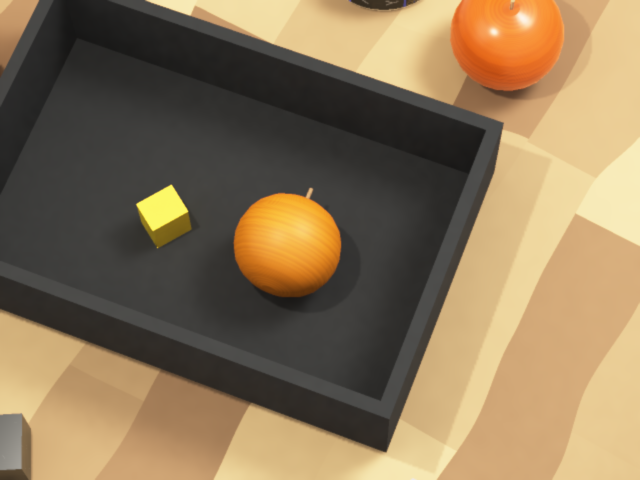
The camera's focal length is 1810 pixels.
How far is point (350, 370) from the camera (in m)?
1.121
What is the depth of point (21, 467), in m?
1.069
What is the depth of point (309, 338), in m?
1.129
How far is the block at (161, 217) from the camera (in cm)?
113.7
